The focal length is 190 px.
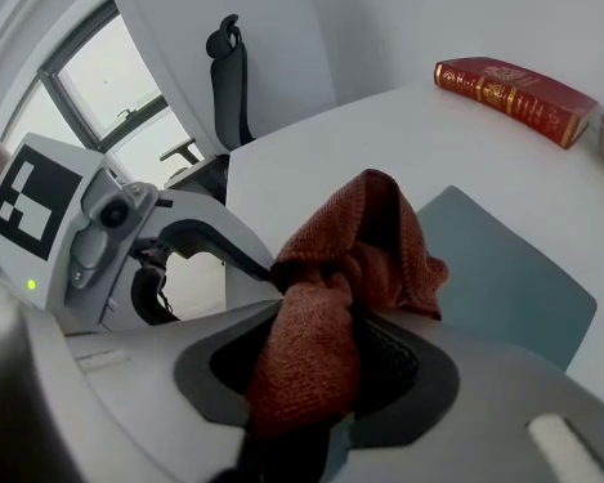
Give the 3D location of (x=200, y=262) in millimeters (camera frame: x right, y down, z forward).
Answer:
(-739, 163, 1365)

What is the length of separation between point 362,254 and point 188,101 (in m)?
1.364

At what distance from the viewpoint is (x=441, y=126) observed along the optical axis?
198 millimetres

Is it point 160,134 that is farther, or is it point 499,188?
point 160,134

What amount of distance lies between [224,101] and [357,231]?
1037 millimetres

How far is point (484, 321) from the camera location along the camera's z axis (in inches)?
3.41

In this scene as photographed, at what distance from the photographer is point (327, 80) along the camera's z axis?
0.996m

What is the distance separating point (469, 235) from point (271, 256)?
14.9 centimetres

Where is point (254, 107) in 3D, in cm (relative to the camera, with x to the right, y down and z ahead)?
(-32.1, -83.5, 104.8)

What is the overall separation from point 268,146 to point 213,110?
1066mm

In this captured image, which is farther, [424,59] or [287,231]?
[424,59]

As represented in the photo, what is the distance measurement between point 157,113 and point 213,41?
79.9cm

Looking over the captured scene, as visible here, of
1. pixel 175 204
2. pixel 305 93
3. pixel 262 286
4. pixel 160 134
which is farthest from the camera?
pixel 160 134

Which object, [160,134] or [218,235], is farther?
[160,134]

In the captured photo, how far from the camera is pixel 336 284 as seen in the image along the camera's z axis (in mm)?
102

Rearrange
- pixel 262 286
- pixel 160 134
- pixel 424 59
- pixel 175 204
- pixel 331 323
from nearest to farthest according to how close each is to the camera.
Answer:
pixel 331 323 → pixel 175 204 → pixel 262 286 → pixel 424 59 → pixel 160 134

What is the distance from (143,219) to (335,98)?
1415mm

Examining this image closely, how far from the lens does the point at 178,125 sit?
120.3cm

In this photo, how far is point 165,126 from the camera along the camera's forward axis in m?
1.185

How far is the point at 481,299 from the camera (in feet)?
0.306

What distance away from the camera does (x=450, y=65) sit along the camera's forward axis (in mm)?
203

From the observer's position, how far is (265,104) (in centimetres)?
105.4

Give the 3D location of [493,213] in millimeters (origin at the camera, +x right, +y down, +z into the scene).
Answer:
(166, -18, 123)
